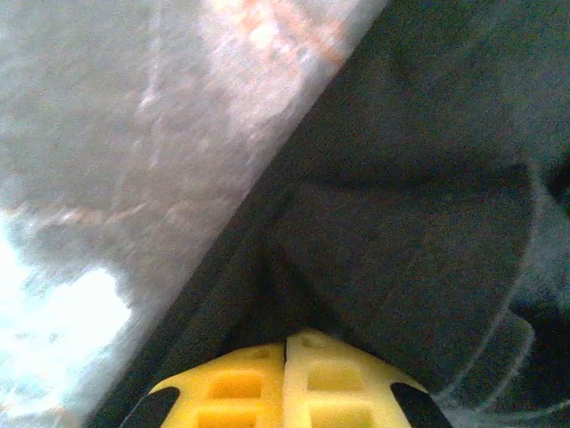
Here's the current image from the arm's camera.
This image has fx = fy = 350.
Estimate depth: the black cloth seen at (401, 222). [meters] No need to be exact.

0.07 m.

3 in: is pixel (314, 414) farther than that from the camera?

No.

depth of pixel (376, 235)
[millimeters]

74 mm.

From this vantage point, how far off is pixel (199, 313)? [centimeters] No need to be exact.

8 cm.

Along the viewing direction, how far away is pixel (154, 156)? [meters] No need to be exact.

0.07 m.

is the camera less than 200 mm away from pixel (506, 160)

Yes.

